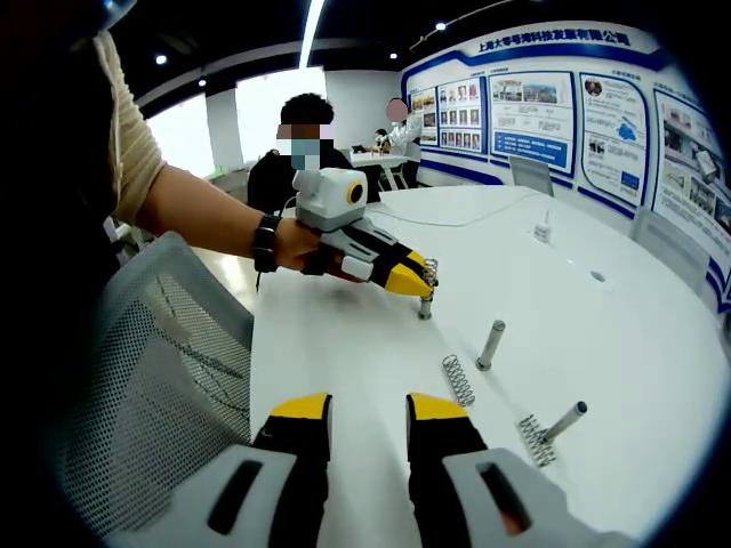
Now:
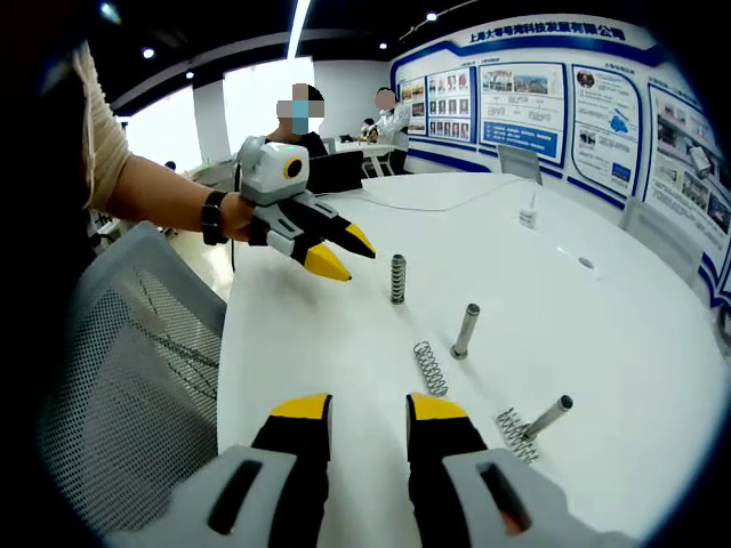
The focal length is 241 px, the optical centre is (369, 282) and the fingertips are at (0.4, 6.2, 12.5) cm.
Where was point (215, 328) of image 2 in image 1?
[243, 339]
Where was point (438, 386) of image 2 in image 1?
[466, 395]
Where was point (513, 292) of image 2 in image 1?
[532, 307]
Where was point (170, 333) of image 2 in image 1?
[195, 344]
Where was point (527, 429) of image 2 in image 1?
[545, 434]
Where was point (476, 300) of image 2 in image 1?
[501, 317]
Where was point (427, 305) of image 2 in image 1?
[453, 320]
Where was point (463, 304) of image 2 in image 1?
[488, 320]
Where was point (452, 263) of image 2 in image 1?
[475, 278]
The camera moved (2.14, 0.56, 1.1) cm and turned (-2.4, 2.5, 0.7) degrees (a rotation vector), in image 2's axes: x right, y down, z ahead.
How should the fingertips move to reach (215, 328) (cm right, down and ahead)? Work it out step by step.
Match in image 1: (243, 339)
Lens distortion: too large to triangulate
Depth ≈ 27.1 cm
Right of the camera ≈ -20.7 cm
Down from the camera ≈ 6.2 cm
From the fingertips = (right, down, depth) - fingertips = (-20.7, 6.2, 27.1) - (0.4, 6.2, 12.5) = (-21.1, 0.0, 14.6) cm
Would closing now pinch that exact spot? no
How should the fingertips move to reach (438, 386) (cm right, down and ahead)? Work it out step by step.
Match in image 1: (466, 395)
Lens distortion: too large to triangulate
Depth ≈ 18.0 cm
Right of the camera ≈ 5.7 cm
Down from the camera ≈ 8.6 cm
From the fingertips = (right, down, depth) - fingertips = (5.7, 8.6, 18.0) - (0.4, 6.2, 12.5) = (5.3, 2.4, 5.5) cm
Would closing now pinch that exact spot? no
